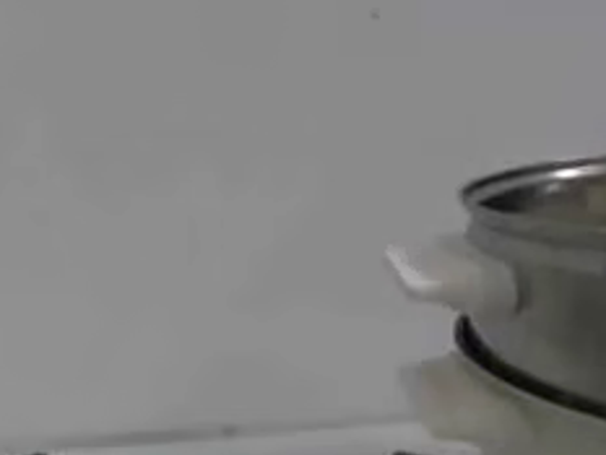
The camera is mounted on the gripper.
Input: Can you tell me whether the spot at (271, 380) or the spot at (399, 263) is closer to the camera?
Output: In the depth comparison of the spot at (271, 380) and the spot at (399, 263), the closer one is the spot at (399, 263).
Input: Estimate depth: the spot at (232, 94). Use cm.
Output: Relative to the camera, the spot at (232, 94) sits at a depth of 65.0 centimeters.
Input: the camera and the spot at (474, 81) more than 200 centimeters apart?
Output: No
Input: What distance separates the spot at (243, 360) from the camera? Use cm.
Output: The spot at (243, 360) has a depth from the camera of 69.3 centimeters.
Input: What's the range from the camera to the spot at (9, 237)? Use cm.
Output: Relative to the camera, the spot at (9, 237) sits at a depth of 64.5 centimeters.
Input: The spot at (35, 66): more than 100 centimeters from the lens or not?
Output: No
